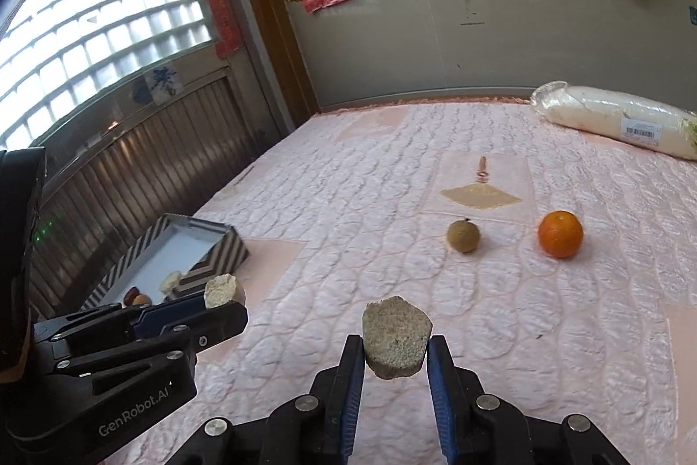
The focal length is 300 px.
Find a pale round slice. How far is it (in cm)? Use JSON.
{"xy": [397, 331], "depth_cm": 12.0}
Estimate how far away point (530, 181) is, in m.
0.27
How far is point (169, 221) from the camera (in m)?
0.37
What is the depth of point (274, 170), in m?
0.44
